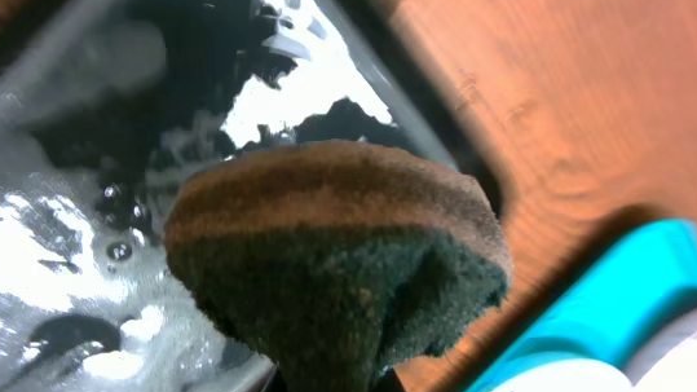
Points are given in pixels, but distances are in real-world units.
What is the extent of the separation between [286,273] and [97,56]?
0.129 metres

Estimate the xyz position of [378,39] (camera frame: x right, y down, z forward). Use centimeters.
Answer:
(1.3, -6.7, 18.0)

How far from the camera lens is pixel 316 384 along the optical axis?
2.45 inches

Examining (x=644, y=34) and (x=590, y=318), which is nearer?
(x=644, y=34)

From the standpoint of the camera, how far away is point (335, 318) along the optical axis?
64 mm

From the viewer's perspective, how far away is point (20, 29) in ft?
0.444

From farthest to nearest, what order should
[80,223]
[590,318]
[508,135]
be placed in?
[590,318]
[508,135]
[80,223]

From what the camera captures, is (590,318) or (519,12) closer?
(519,12)

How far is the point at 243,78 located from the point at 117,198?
7.1 centimetres

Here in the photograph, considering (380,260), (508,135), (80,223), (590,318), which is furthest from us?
(590,318)

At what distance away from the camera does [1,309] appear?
166 millimetres

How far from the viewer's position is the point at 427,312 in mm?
72

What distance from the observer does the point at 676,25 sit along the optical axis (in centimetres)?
23.5

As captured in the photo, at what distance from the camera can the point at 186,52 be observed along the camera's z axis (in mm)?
155

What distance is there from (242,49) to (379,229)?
0.123 metres

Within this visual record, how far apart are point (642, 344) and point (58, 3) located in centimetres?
43.9

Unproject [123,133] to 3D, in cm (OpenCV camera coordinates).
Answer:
(-8.7, -2.4, 15.8)

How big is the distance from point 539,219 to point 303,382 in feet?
0.751

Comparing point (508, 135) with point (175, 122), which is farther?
point (508, 135)

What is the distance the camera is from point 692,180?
29.4 centimetres

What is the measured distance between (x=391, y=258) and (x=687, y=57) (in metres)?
0.276

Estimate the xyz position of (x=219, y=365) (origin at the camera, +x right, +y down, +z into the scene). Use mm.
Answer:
(-67, 88, 214)

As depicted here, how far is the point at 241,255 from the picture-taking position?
0.066m
